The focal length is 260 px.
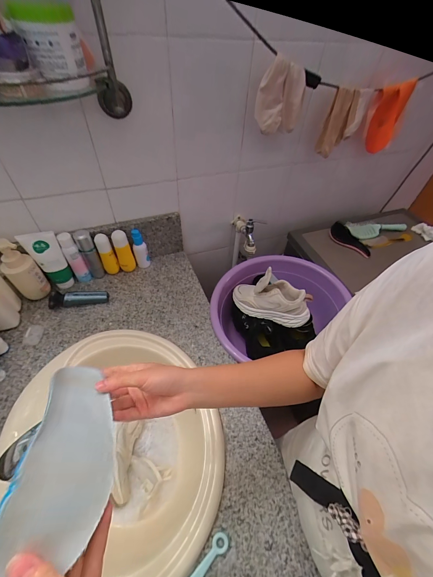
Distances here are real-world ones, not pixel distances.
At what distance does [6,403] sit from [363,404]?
2.434 ft

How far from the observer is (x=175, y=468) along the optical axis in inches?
23.71

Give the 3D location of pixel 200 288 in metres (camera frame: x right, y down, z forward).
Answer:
(-0.053, 0.000, 0.848)

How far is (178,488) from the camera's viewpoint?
0.58m

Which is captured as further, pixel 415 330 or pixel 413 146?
pixel 413 146

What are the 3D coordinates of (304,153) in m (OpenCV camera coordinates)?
(0.292, -0.447, 0.870)

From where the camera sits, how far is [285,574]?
433mm

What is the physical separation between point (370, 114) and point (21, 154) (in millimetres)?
962

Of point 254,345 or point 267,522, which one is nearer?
point 267,522

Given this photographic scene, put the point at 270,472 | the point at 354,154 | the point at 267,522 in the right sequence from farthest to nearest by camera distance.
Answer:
the point at 354,154, the point at 270,472, the point at 267,522

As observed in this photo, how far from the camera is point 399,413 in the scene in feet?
0.75

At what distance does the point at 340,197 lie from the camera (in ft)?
3.67

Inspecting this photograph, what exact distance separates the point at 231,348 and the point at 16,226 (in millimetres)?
673

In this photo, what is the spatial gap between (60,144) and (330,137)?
0.74 m

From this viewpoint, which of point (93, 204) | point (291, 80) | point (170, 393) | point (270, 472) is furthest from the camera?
point (93, 204)

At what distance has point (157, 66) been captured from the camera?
25.04 inches

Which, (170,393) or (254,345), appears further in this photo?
(254,345)

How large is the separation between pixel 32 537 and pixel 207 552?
403mm

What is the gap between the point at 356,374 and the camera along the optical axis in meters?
0.29

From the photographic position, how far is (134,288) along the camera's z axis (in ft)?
2.76

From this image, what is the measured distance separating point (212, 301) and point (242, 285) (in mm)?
121

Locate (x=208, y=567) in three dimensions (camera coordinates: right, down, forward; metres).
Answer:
(-0.014, 0.486, 0.434)

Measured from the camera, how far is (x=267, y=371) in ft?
1.32
